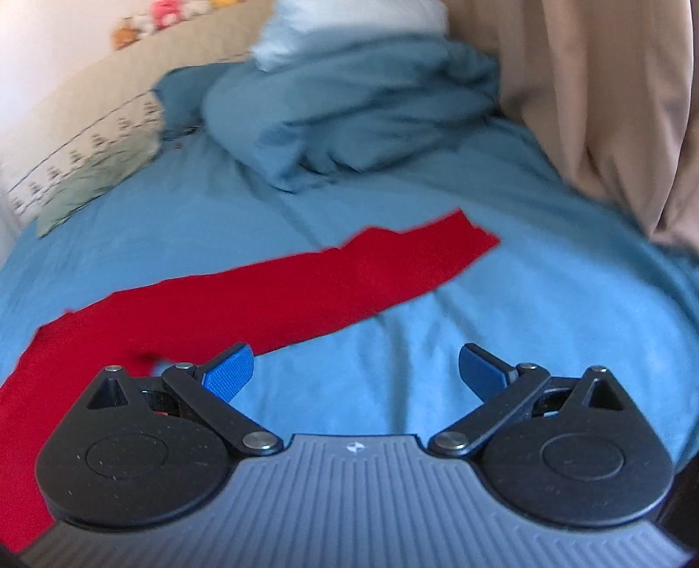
Report the point-to-point distance between the point at (537, 164) and the point at (591, 332).
(A) 0.328 metres
(B) 0.160 metres
(C) 0.673 metres
(D) 1.379 metres

(A) 0.328 metres

Is the point at (429, 359) or the point at (506, 153) the nearer one?
(A) the point at (429, 359)
(B) the point at (506, 153)

(A) the point at (429, 359)

Let me know the depth of the point at (210, 465).
(A) 0.093 metres
(B) 0.025 metres
(C) 0.048 metres

(C) 0.048 metres

how far the point at (210, 465) from the point at (429, 359)
(A) 0.307 metres
(B) 0.219 metres

(B) 0.219 metres

Is the point at (312, 543) out past 0.07 metres from the camera?
(A) Yes
(B) No

(B) No

